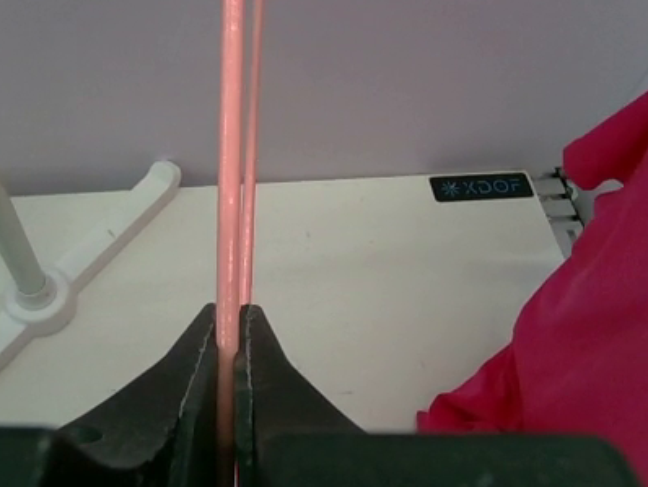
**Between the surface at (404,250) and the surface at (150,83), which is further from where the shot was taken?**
the surface at (404,250)

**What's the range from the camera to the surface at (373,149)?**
about 67.1 cm

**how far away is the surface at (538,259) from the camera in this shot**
about 66.8 cm

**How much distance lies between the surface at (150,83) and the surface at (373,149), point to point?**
about 23.9 cm

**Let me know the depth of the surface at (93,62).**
about 52.5 cm

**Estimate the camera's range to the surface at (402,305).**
about 61.6 cm

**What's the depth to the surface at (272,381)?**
about 9.5 cm

